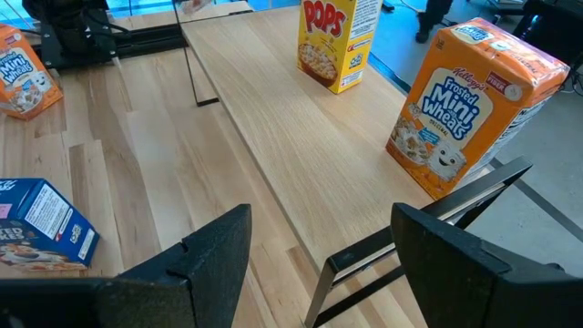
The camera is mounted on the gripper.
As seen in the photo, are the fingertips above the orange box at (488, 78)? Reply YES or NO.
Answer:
NO
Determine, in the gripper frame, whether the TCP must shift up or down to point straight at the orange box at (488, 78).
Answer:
up
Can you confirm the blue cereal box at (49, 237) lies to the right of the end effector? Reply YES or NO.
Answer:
NO
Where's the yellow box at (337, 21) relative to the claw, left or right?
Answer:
right
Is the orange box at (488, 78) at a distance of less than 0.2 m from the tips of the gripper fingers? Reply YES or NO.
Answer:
YES
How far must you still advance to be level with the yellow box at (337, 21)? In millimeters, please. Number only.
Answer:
217
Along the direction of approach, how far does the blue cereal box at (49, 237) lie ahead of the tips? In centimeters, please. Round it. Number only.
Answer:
14
